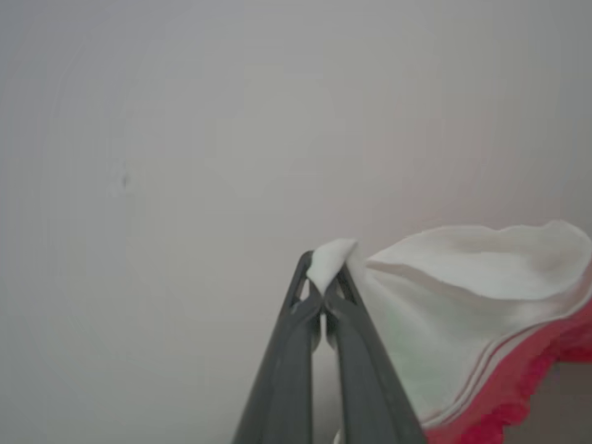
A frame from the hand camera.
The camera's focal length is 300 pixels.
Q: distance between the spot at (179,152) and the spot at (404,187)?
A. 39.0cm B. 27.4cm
B.
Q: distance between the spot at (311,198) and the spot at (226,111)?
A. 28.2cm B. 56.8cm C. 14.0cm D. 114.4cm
C.
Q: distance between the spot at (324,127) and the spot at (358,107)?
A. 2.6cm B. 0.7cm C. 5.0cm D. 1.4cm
C.
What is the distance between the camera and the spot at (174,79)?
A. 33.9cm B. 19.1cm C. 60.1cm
A.
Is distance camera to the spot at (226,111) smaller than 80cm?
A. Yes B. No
A.
